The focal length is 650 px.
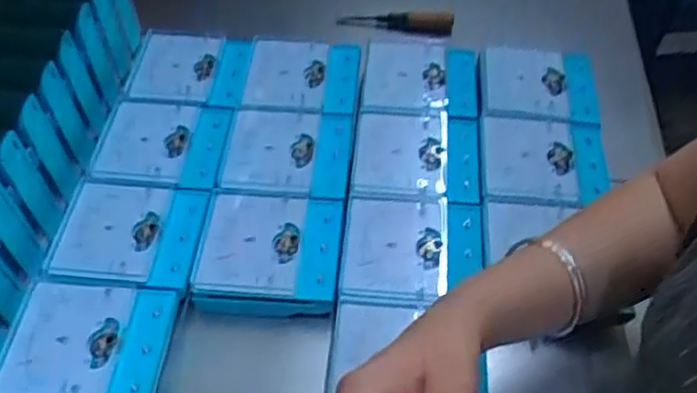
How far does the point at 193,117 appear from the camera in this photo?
612mm

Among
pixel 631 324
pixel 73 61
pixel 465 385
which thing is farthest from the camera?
pixel 73 61

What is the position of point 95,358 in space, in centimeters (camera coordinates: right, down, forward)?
(-18.4, 11.8, 47.2)

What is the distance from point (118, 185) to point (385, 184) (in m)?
0.232

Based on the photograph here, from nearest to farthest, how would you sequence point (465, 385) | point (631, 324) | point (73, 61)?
point (465, 385), point (631, 324), point (73, 61)

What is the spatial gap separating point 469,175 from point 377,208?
8.7 cm

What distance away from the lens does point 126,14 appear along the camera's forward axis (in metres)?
0.728

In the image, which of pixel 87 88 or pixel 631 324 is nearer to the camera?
pixel 631 324

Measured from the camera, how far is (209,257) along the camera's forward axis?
51.6cm

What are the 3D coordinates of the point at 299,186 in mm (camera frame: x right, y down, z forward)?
(-42, -8, 560)

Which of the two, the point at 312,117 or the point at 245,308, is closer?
the point at 245,308

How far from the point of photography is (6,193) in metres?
0.502

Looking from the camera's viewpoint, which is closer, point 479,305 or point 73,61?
point 479,305

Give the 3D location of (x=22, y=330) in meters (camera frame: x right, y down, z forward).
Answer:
(-0.244, 0.100, 0.484)

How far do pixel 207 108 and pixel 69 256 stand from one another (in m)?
0.192

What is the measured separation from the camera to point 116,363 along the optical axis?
47.3 centimetres

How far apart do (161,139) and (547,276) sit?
381mm

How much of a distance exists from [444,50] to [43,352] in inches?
18.29

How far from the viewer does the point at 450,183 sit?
22.13 inches

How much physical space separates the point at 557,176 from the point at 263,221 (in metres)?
0.257

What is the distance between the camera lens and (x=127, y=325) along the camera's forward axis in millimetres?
492

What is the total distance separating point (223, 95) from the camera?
2.082 ft

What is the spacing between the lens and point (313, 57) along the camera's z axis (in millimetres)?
645
